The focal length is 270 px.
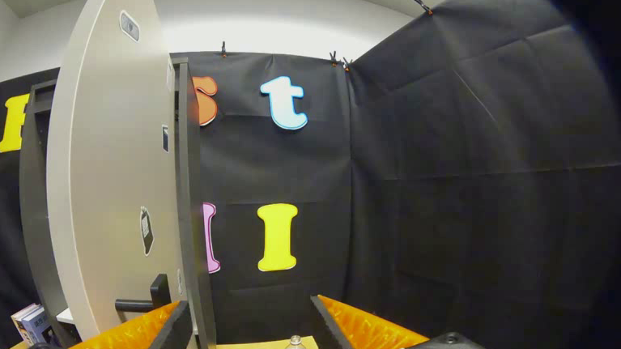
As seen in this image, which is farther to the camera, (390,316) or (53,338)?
(390,316)

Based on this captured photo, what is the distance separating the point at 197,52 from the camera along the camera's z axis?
3.178 feet

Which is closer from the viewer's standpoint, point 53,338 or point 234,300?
point 53,338

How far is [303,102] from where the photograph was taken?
3.638ft

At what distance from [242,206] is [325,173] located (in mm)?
378

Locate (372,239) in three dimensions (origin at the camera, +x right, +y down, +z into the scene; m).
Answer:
(0.264, 0.292, 1.035)

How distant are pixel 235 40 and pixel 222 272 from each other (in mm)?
1177

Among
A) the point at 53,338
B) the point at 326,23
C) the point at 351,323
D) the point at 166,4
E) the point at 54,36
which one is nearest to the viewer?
the point at 351,323

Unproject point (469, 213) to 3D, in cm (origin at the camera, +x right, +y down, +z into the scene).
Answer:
(47.3, 11.5, 66.7)

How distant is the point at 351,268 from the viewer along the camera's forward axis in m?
1.120

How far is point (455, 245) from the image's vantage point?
0.695 meters

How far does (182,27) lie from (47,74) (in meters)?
0.670

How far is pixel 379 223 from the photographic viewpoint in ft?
3.328

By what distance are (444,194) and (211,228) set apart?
833mm

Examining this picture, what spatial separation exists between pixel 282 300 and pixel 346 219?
0.489 metres

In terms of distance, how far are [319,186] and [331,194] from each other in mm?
69

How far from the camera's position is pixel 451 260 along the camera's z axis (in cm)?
69.6

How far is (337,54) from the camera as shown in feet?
4.025

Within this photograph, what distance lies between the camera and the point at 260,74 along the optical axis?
1054mm

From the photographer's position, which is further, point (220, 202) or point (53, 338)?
point (220, 202)

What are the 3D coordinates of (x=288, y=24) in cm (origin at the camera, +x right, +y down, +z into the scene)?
(-5.7, -88.2, 116.0)

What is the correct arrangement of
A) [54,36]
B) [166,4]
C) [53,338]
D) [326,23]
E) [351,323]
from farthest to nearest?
[326,23]
[166,4]
[54,36]
[53,338]
[351,323]

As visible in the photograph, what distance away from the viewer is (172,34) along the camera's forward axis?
0.950 m
